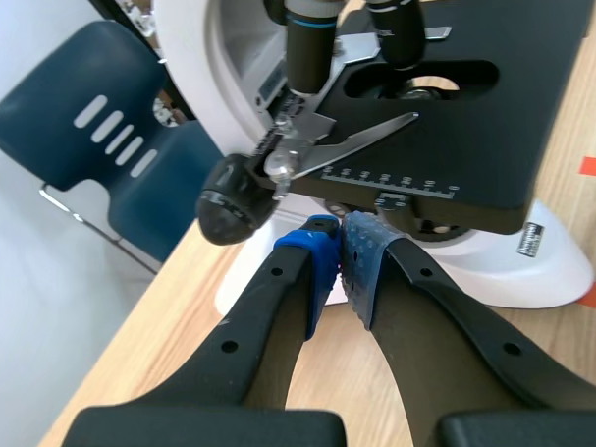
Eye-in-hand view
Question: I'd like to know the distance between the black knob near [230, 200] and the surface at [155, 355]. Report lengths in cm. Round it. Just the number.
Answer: 23

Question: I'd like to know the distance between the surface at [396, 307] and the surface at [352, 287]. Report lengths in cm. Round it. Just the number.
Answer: 3

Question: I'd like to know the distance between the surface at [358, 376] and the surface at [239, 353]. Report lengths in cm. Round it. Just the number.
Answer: 26

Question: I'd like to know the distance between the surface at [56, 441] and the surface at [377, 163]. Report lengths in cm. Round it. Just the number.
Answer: 44

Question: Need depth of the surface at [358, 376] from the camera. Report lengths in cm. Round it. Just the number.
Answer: 30

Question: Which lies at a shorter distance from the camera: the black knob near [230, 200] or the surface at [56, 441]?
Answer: black knob near [230, 200]

